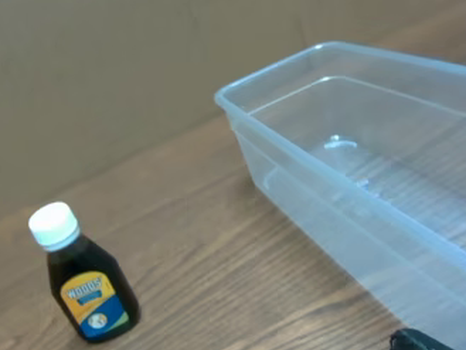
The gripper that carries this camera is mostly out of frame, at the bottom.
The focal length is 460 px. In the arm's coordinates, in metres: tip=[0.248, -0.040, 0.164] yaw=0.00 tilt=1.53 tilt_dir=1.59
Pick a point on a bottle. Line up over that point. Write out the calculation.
Bottle: at (89, 286)
Going straight down, the gripper lands: below the image
Error right in the image: about -0.100 m
Error up in the image: about 0.180 m
Image right, in the arm's axes = (cos(yaw), sin(yaw)) = (cos(0.00), sin(0.00)) = (1.000, 0.000)
Image up, in the arm's axes = (-sin(yaw), cos(yaw)) = (0.000, 1.000)
Move = error right * image right + error up * image up = -0.100 * (1.000, 0.000) + 0.180 * (0.000, 1.000) = (-0.100, 0.180) m
Target = tip + move = (0.248, -0.040) + (-0.100, 0.180) = (0.148, 0.140) m
Distance to move = sqrt((-0.100)^2 + 0.180^2) = 0.206 m
Lined up to begin with (within 0.02 m)? 0.206 >= 0.02, so no
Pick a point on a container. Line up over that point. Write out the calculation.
Container: at (434, 162)
Going straight down, the gripper lands: below the image
Error right in the image: about 0.172 m
Error up in the image: about 0.262 m
Image right, in the arm's axes = (cos(yaw), sin(yaw)) = (cos(0.00), sin(0.00)) = (1.000, 0.000)
Image up, in the arm's axes = (-sin(yaw), cos(yaw)) = (0.000, 1.000)
Move = error right * image right + error up * image up = 0.172 * (1.000, 0.000) + 0.262 * (0.000, 1.000) = (0.172, 0.262) m
Target = tip + move = (0.248, -0.040) + (0.172, 0.262) = (0.420, 0.222) m
Distance to move = sqrt(0.172^2 + 0.262^2) = 0.313 m
Lined up to begin with (within 0.02 m)? 0.313 >= 0.02, so no
